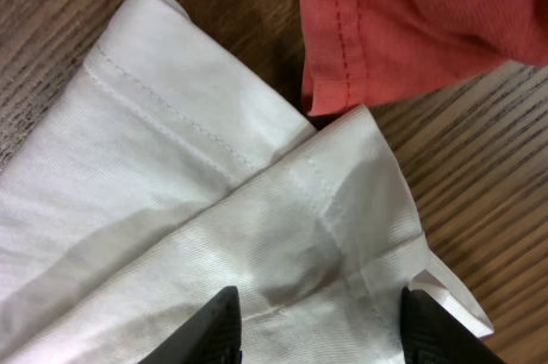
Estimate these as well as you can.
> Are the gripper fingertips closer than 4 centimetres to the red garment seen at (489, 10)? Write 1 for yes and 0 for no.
0
